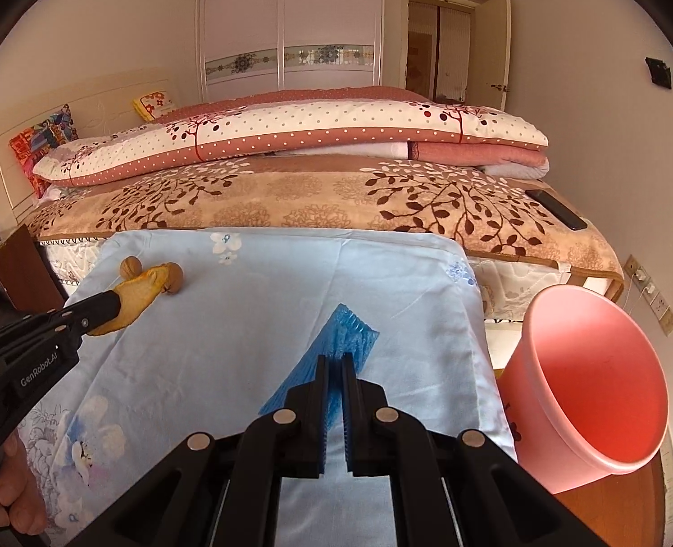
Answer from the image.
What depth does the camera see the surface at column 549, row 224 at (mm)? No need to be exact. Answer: about 392 mm
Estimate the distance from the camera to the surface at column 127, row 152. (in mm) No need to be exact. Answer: about 582 mm
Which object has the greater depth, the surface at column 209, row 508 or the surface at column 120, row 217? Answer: the surface at column 120, row 217
